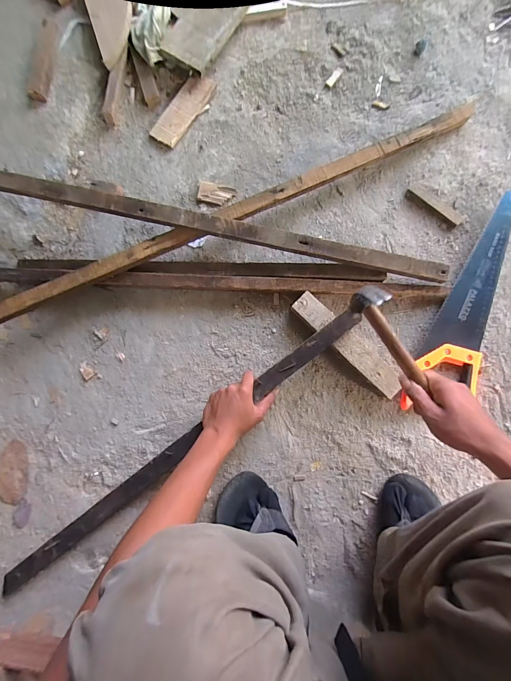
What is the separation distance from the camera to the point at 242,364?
0.60 m

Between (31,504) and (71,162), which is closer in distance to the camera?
(31,504)

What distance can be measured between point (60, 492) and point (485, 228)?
37.02 inches

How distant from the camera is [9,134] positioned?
660 millimetres

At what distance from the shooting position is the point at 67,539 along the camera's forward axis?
0.55 m

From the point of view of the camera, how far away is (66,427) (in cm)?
60.7

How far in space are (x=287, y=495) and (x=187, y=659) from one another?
46.0 cm

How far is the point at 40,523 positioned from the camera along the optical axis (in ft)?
1.90

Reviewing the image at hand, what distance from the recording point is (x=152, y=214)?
21.84 inches

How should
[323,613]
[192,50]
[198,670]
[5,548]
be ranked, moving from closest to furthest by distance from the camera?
[198,670] < [323,613] < [5,548] < [192,50]

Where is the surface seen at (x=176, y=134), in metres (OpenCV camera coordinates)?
(-0.171, -0.445, 0.665)

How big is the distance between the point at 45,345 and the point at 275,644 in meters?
0.65

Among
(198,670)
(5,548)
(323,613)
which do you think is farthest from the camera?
(5,548)

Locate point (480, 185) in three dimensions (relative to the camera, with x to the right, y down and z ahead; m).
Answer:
(0.438, -0.302, 0.601)

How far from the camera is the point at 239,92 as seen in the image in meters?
0.67

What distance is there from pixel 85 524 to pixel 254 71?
3.200ft

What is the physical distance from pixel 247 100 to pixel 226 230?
346mm

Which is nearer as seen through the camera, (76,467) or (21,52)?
(76,467)

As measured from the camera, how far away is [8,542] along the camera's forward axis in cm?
58.1

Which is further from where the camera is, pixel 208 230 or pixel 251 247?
pixel 251 247

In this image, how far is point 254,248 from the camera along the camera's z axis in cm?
62.1

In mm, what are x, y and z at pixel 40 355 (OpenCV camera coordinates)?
(-438, 31, 629)

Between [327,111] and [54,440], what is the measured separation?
0.88 meters
